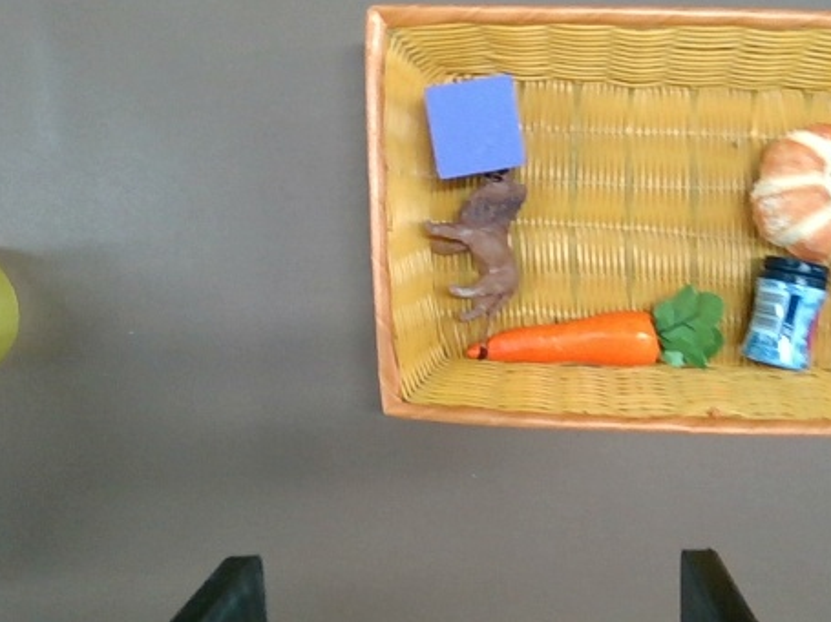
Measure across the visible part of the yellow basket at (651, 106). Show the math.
Physical size: about 28.2 cm
Opposite edges: (656, 428), (660, 9)
Apparent size = sqrt((660 - 656)^2 + (428 - 9)^2) = 419 px
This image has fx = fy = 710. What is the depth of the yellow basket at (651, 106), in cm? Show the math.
Distance from the camera = focal length * physical size / apparent size = 710 * 28.2 / 419 = 47.8 cm
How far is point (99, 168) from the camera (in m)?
0.548
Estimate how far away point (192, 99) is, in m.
0.542
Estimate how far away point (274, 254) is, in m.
0.548
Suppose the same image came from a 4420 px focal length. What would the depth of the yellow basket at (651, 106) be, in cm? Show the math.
Distance from the camera = focal length * physical size / apparent size = 4420 * 28.2 / 419 = 297.5 cm
